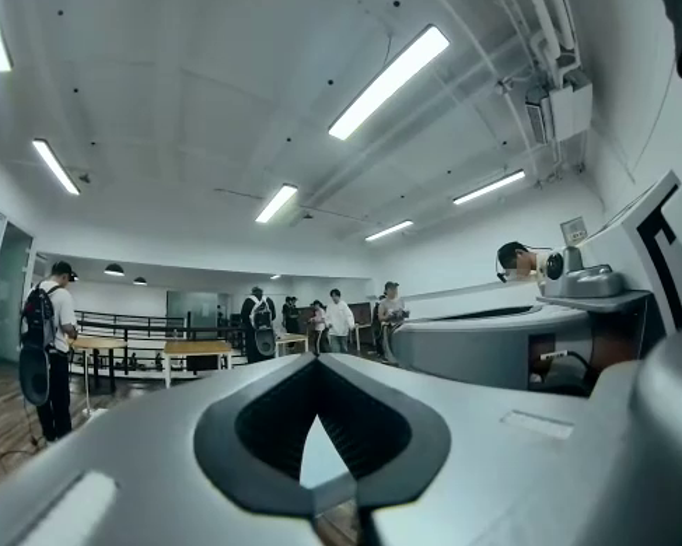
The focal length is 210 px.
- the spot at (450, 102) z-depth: 1.85 metres
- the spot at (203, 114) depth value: 1.79 metres
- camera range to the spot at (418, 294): 5.25 metres
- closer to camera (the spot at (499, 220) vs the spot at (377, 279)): the spot at (499, 220)
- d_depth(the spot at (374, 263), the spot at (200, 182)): 3.17 metres
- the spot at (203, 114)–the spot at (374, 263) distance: 5.36 metres
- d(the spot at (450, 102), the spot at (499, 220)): 2.85 metres
